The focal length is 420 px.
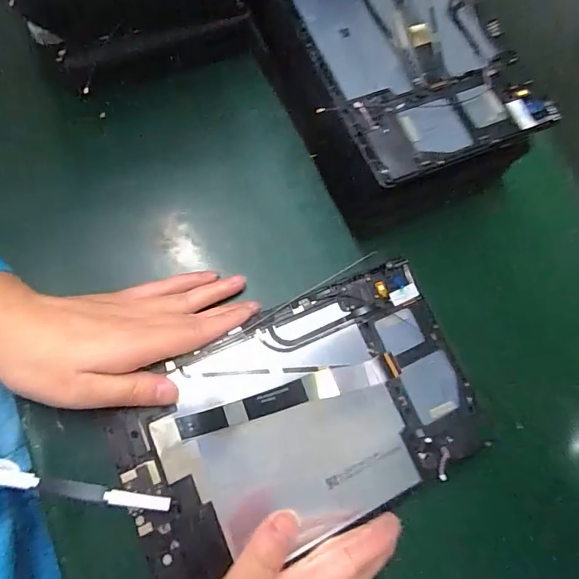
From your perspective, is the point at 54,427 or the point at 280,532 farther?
the point at 54,427

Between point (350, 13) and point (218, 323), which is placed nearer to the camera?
point (218, 323)

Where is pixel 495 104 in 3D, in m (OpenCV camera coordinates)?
(0.149, -0.134, 0.303)

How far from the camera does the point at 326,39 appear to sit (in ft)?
0.974

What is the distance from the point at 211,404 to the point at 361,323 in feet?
0.388

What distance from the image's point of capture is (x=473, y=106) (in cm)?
29.9

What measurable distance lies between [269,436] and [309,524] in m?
0.056

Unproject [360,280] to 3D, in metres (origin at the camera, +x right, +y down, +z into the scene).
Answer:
(0.053, -0.007, 0.320)

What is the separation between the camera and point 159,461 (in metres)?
0.265

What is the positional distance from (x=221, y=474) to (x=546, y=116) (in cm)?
33.3

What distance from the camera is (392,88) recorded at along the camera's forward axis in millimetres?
292

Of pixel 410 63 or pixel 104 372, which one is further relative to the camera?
pixel 410 63

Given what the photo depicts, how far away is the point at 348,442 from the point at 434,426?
63 millimetres

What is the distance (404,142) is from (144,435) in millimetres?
253

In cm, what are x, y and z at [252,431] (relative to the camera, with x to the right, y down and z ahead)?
(-2.4, 9.3, 28.3)

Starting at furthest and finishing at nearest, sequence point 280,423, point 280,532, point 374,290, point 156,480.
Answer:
1. point 374,290
2. point 280,423
3. point 156,480
4. point 280,532

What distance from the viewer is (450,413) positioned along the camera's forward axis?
12.18 inches

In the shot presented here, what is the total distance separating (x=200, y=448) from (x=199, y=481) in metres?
0.019

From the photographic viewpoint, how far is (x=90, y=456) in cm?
27.7

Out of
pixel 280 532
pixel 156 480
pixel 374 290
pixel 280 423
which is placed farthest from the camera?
pixel 374 290

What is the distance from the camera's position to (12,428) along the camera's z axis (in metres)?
0.289

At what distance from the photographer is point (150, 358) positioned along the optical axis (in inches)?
10.03

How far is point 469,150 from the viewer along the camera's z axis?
0.288 m
